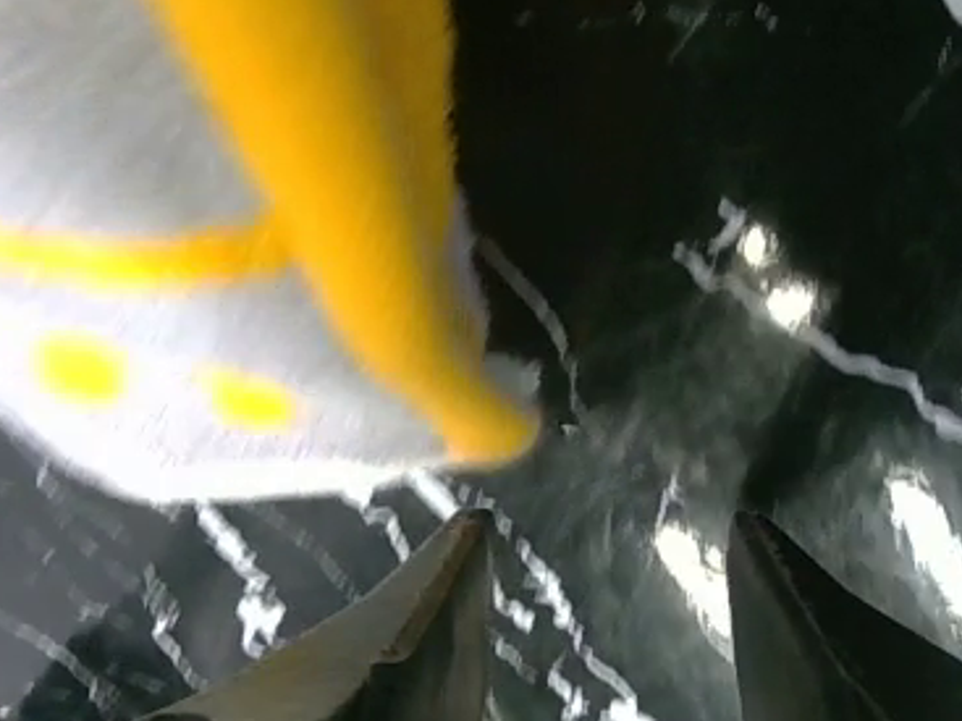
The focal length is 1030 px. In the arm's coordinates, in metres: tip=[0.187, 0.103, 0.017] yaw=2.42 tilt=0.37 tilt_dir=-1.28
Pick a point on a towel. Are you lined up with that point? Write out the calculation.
Towel: pixel (114, 38)
Where the gripper would land: (630, 491)
Gap right in the image ≈ -0.024 m
Gap up in the image ≈ 0.082 m
Image right, in the arm's axes = (cos(yaw), sin(yaw)) = (cos(2.42), sin(2.42)) = (-0.751, 0.661)
Image up, in the arm's axes = (-sin(yaw), cos(yaw)) = (-0.661, -0.751)
Move = gap right × image right + gap up × image up = -0.024 × (-0.751, 0.661) + 0.082 × (-0.661, -0.751) = (-0.036, -0.077) m
New position = tip + move = (0.187, 0.103) + (-0.036, -0.077) = (0.151, 0.026) m
Length of the move = √((-0.036)² + (-0.077)²) = 0.085 m
Lined up (within 0.02 m)? 0.085 ≥ 0.02, so no
